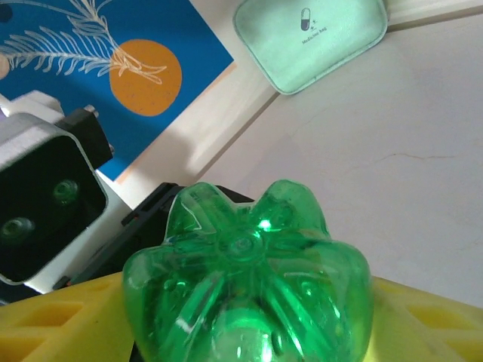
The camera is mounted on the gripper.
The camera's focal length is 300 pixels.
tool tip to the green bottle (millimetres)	24
